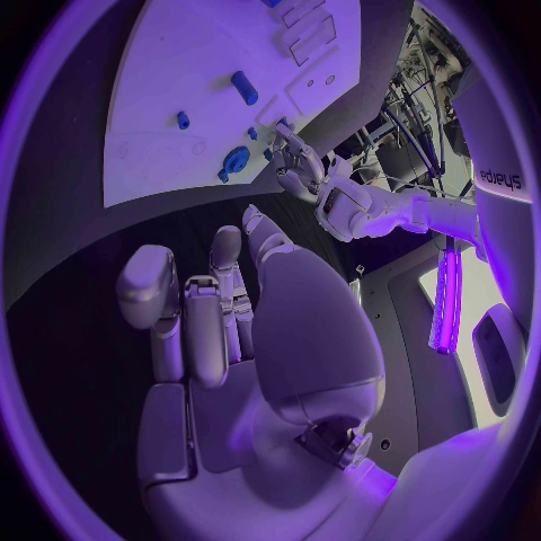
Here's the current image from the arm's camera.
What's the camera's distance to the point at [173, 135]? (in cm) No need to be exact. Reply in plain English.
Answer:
The estimated depth of the point at [173, 135] from the camera is 14 cm.
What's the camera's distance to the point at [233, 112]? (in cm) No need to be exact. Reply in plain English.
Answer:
The depth of the point at [233, 112] is 17 cm.
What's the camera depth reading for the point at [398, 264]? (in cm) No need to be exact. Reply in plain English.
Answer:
Seen from the camera, the point at [398, 264] lies at a depth of 209 cm.
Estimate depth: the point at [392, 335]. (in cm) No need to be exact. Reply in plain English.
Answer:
The point at [392, 335] has a depth from the camera of 135 cm.
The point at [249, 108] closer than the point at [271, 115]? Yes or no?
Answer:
Yes
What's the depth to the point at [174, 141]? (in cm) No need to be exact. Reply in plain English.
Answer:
The z-distance from the camera to the point at [174, 141] is 15 cm.
